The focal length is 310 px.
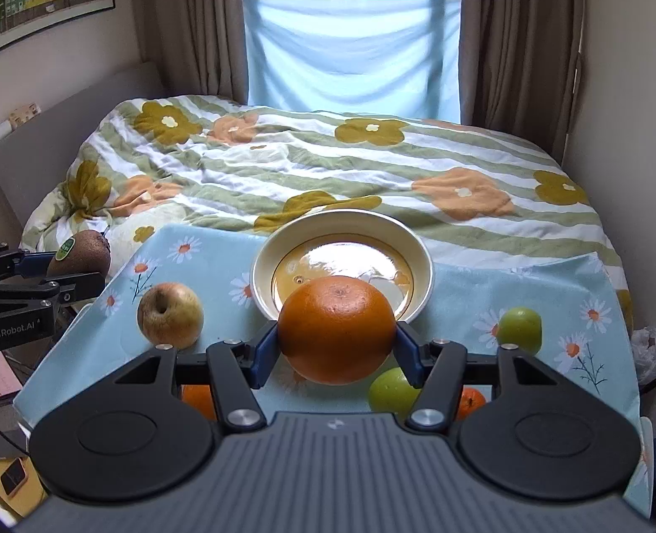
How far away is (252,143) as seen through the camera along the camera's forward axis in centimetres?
111.6

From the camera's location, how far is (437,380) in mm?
74

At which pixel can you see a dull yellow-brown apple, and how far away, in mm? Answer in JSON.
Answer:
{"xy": [170, 315], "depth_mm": 274}

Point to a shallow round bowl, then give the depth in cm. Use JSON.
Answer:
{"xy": [419, 255], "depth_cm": 34.7}

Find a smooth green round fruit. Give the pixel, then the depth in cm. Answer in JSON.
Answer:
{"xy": [520, 325], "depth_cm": 25.4}

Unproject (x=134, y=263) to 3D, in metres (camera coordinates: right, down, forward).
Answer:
(-0.285, -0.002, 0.397)

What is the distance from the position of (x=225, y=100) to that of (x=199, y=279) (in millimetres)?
1374

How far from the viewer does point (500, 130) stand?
3.966ft

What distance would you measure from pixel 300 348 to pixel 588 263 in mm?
441

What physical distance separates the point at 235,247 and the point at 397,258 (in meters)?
0.219

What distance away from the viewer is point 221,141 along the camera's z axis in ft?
3.754

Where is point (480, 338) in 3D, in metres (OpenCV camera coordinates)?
(0.160, 0.078, 0.297)

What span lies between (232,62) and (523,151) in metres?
1.460

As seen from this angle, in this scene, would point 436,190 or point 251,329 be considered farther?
point 436,190

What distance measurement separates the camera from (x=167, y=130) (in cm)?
107.7

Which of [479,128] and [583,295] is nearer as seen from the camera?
[583,295]

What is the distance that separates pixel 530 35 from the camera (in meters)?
0.820

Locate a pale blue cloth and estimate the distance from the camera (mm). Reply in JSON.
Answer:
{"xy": [520, 289], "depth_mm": 336}

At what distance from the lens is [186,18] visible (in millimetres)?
1079

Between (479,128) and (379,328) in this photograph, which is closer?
(379,328)

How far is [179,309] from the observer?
0.280 m
